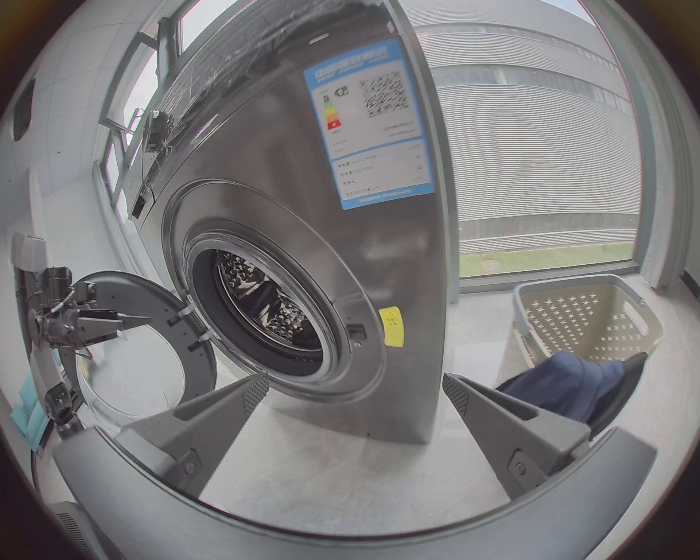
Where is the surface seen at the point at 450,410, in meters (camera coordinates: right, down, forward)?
(0.298, 0.393, 0.454)

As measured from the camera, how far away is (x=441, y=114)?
0.493 m

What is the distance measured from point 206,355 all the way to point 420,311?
1.571 feet

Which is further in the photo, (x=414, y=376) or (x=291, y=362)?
(x=291, y=362)

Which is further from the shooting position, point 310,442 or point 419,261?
point 310,442

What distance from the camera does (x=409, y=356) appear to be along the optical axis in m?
0.204

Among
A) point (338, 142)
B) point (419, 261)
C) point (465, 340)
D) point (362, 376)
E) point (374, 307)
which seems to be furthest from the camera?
point (465, 340)

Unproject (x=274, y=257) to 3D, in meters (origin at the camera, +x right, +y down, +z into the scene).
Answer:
(-0.083, -0.024, 0.199)

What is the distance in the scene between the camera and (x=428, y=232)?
0.423 feet

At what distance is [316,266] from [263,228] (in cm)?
6.8

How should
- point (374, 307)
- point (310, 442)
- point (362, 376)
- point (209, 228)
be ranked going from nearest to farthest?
point (374, 307)
point (209, 228)
point (362, 376)
point (310, 442)

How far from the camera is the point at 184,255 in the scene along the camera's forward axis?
0.870 ft

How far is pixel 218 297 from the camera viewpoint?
1.237 ft

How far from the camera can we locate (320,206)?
0.143m

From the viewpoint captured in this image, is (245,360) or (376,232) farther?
(245,360)

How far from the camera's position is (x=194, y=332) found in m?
0.344

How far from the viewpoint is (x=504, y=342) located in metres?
0.580

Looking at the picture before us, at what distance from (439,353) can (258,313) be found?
493mm

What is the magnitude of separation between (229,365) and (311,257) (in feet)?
1.632

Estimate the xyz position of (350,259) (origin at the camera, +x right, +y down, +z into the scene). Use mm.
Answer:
(0, -17, 162)

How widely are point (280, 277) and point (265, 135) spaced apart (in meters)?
0.142

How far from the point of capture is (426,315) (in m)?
0.168

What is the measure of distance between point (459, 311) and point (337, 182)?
0.875 metres
